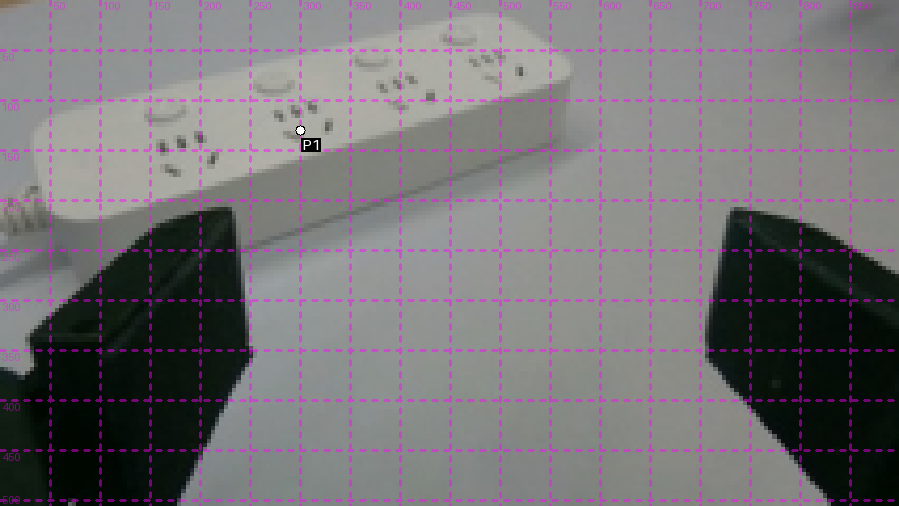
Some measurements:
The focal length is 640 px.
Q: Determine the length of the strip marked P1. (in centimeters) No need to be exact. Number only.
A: 19
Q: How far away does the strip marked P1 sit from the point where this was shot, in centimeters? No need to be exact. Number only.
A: 23
